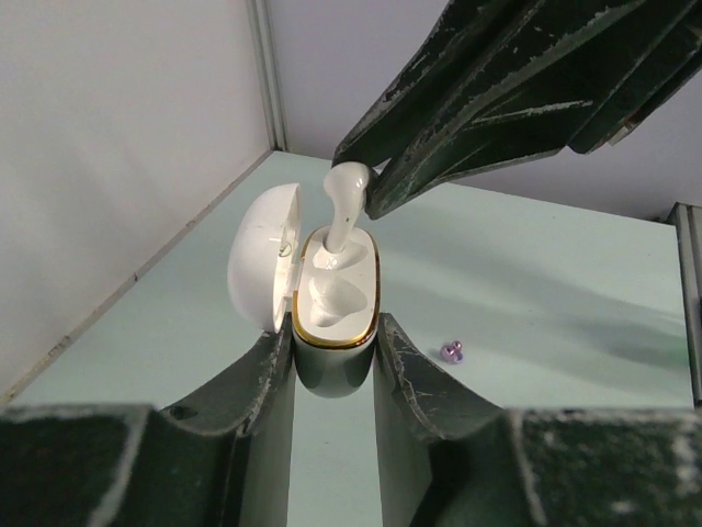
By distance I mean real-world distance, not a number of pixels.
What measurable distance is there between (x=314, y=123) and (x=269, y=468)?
0.907 m

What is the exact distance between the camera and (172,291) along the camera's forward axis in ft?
2.170

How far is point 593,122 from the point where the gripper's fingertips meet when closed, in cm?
10.5

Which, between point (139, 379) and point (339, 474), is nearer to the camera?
point (339, 474)

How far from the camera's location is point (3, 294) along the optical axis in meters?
0.527

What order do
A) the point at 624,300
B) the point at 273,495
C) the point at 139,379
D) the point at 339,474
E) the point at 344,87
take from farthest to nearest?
the point at 344,87 → the point at 624,300 → the point at 139,379 → the point at 339,474 → the point at 273,495

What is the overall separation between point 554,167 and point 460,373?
44.1cm

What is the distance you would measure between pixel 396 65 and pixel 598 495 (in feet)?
2.749

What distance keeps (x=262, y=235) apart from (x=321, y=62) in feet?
2.619

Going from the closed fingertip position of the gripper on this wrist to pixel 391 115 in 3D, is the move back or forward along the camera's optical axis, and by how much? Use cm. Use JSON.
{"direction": "back", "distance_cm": 2.0}

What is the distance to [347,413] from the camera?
510 mm

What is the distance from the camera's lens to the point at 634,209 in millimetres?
787

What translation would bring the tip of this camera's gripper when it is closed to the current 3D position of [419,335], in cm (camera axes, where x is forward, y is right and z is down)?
(43.2, 8.8, 6.9)

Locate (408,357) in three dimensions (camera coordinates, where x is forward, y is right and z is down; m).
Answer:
(0.107, 0.013, 0.021)

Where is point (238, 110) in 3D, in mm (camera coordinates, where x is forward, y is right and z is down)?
(843, -202, -274)

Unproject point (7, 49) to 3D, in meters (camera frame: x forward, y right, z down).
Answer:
(0.471, -0.350, -0.217)

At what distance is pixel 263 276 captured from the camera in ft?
0.374

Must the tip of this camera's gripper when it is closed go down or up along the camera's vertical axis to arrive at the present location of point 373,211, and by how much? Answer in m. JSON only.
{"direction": "up", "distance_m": 0.035}

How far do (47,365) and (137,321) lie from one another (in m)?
0.116

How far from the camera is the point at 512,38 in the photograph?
4.54 inches

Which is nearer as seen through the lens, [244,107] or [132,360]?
[132,360]

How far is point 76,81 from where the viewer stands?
1.800 ft

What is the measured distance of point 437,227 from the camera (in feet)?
2.422

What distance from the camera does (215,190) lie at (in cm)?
84.0

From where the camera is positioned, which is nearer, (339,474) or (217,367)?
(339,474)

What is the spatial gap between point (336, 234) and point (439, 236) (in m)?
0.601

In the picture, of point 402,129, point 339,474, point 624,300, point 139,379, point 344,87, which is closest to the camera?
point 402,129
